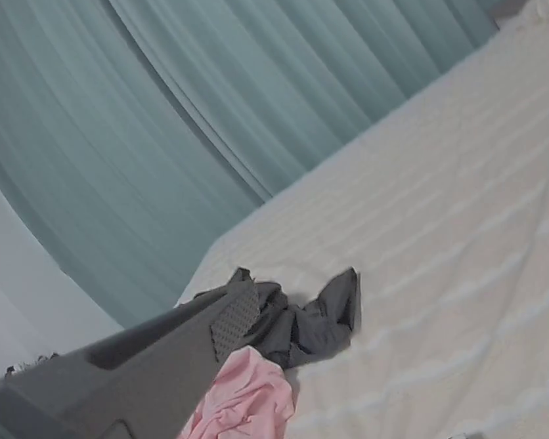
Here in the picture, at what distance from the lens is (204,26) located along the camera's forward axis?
143.0cm

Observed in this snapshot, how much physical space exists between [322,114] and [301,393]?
4.158 ft

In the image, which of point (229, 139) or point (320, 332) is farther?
point (229, 139)

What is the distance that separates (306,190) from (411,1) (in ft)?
3.056

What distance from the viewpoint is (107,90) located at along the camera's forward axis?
169.7 centimetres

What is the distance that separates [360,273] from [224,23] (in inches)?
52.10

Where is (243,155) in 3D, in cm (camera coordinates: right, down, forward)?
(-15.4, -29.6, 166.6)

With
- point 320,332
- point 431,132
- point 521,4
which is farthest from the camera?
point 521,4

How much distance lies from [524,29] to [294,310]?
984mm

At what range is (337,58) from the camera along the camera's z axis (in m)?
1.363

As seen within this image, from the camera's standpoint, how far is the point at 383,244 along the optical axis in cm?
55.8

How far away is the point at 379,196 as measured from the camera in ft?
2.317

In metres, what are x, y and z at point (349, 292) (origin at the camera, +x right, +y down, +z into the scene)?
(0.104, 0.109, 0.507)

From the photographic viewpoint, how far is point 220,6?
1.371 m

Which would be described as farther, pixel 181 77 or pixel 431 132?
pixel 181 77

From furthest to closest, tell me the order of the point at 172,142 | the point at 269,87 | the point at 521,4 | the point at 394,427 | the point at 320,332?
the point at 172,142
the point at 269,87
the point at 521,4
the point at 320,332
the point at 394,427

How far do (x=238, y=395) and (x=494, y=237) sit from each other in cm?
39.7

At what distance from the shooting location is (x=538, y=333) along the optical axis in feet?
0.791

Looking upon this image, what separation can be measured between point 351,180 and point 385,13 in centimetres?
84.6

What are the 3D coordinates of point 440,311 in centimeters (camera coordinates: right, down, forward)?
(17.6, 11.2, 35.8)

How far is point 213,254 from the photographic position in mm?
1503

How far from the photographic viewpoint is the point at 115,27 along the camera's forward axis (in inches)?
60.27

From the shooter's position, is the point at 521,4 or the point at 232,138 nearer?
the point at 521,4
